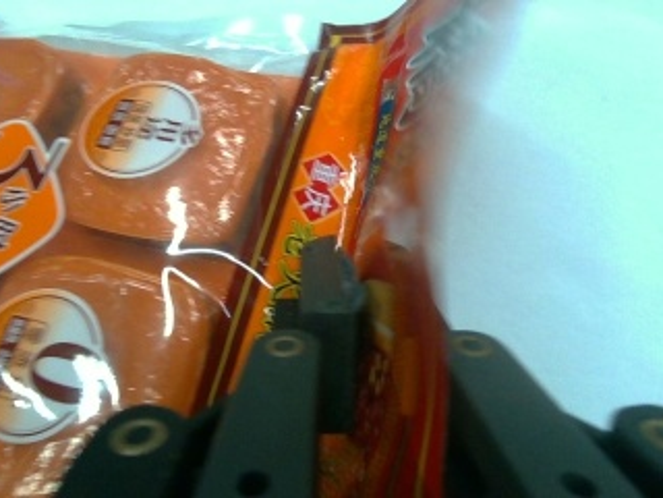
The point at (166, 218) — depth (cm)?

11.6

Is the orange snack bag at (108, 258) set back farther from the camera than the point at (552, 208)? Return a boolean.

false

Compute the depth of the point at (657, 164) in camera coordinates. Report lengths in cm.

13.2

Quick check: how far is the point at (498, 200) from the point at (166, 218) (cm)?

9.8

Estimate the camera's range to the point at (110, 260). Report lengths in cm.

11.2

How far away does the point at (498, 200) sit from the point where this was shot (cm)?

14.2

